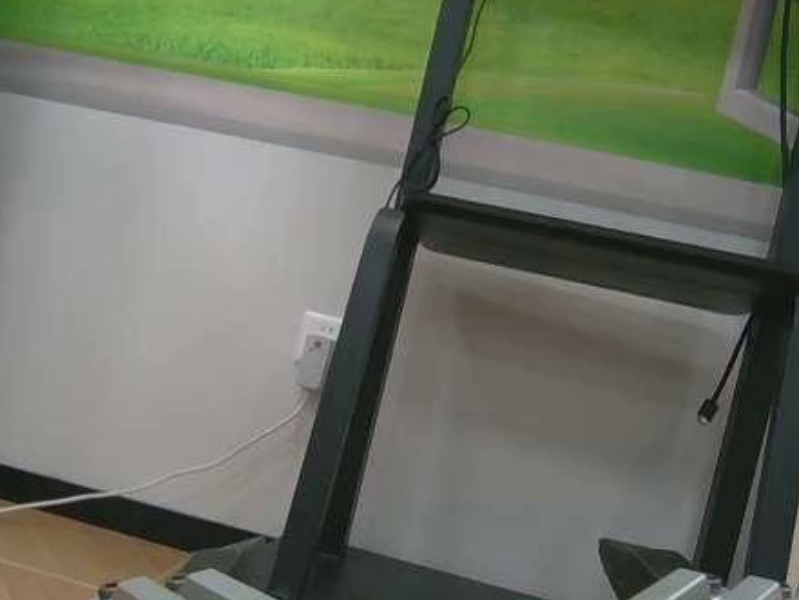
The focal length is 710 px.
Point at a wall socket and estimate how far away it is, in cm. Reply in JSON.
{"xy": [317, 339], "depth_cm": 112.5}
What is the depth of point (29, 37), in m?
1.210
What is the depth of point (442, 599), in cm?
97.7
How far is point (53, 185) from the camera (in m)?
1.211
